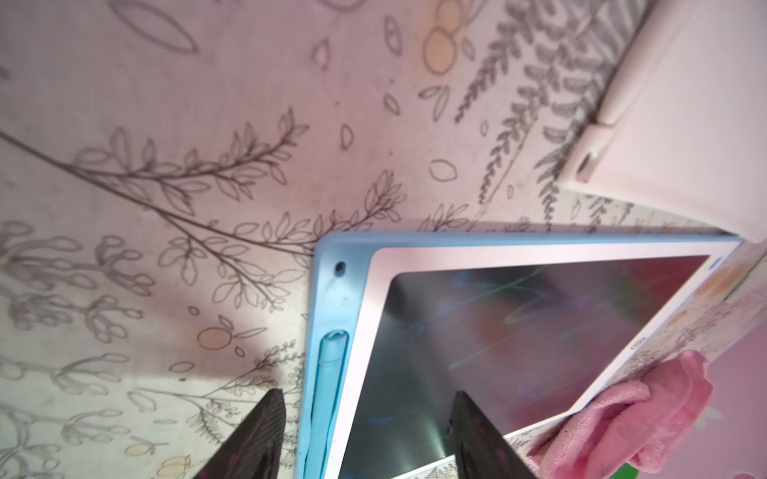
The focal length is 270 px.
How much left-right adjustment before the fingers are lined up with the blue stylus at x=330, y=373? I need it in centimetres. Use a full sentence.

The side offset from the fingertips to the blue stylus at x=330, y=373 works out to 1.7 cm to the left.

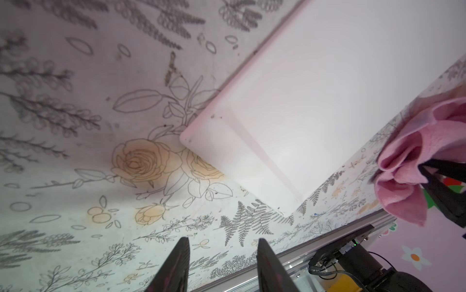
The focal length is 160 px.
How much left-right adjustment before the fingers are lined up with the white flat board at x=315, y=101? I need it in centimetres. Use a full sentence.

The side offset from the fingertips to the white flat board at x=315, y=101 works out to 6.1 cm to the right.

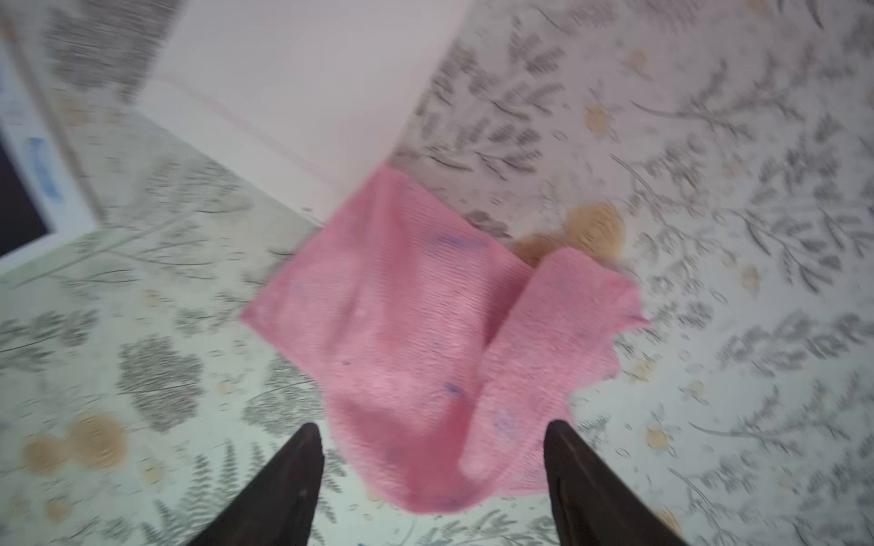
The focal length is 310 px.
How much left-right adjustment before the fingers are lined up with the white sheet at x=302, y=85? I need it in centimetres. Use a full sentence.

The side offset from the fingertips to the white sheet at x=302, y=85 works out to 8.6 cm to the left.

